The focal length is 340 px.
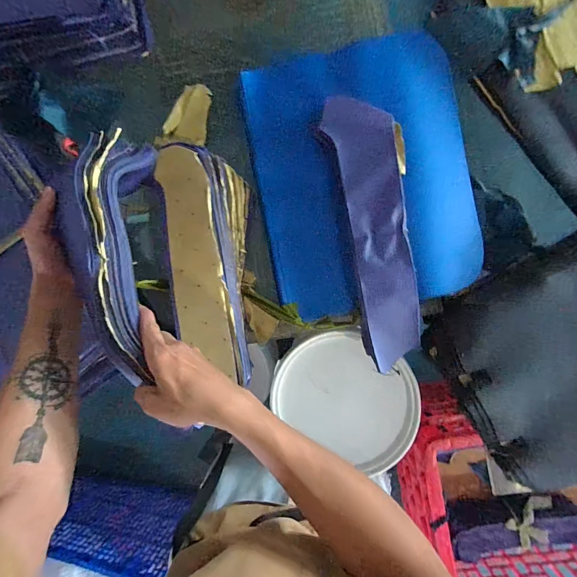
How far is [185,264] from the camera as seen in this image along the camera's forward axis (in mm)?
560

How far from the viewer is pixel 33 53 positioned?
0.641 meters

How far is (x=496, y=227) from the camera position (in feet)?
2.112

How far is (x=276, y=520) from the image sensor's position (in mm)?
409

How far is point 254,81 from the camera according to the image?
2.036 feet

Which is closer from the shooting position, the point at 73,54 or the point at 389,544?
the point at 389,544

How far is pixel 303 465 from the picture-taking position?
1.067 ft

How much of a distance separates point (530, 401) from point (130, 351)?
60.9 centimetres

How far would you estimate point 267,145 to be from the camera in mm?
613

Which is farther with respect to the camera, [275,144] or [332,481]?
[275,144]

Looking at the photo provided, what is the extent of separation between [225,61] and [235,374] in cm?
65.6

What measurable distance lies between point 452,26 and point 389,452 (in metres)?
0.865

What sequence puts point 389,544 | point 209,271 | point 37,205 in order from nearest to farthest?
point 389,544 < point 37,205 < point 209,271

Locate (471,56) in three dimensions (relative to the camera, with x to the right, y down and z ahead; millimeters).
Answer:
(361, -457, 660)

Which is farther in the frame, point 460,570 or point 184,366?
point 460,570

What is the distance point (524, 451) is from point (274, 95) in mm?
746

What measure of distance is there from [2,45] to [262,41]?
0.489 m

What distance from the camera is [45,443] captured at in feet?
1.147

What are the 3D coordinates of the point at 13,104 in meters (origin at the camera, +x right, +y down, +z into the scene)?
(-0.541, -0.363, 0.660)

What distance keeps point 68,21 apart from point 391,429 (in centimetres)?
101.0

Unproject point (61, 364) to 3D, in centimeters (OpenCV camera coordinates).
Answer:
(-27.2, 9.1, 40.2)

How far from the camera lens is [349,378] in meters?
0.712

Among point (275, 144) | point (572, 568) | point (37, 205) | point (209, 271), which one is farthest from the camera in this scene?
point (572, 568)
